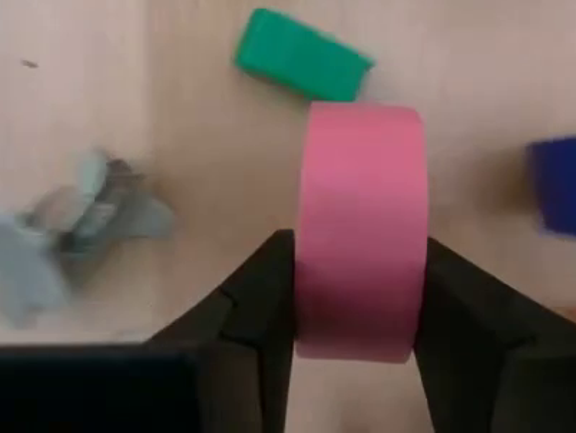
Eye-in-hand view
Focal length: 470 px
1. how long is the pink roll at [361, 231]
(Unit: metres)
approximately 0.052 metres
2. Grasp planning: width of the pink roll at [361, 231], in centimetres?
approximately 2.3 centimetres
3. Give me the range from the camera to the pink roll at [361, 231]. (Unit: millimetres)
approximately 84 millimetres
